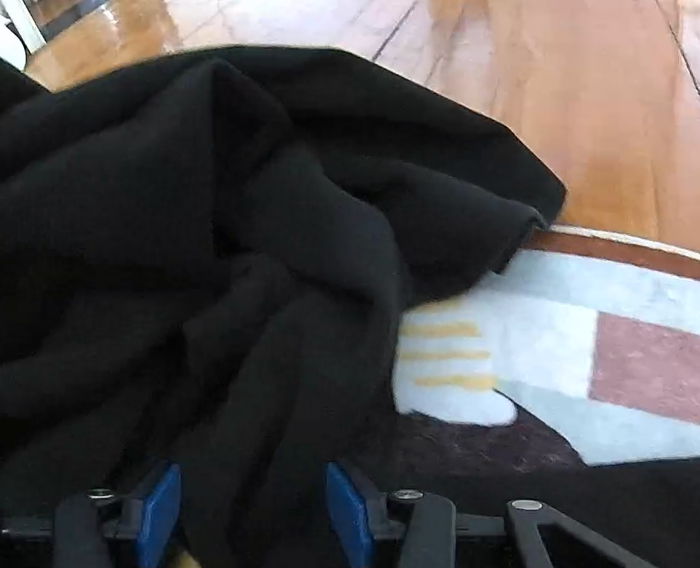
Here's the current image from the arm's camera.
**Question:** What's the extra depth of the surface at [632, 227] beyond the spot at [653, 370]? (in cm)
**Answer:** 6.9

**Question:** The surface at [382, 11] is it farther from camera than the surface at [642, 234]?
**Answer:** Yes

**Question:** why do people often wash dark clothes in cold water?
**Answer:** Cold water helps keep the dye from fading or bleeding.

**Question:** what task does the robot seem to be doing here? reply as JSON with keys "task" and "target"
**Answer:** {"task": "probably picking up or handling fabric", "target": "crumpled black cloth"}

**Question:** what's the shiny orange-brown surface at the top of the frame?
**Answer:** It looks like a glossy wooden floor.

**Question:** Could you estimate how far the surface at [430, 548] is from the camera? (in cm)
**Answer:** 7.6

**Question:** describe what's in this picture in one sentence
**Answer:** A gripper with blue-tipped fingers is over a crumpled black cloth lying on a patterned rug, with a shiny wood floor behind it.

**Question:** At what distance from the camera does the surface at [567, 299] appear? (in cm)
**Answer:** 27.5

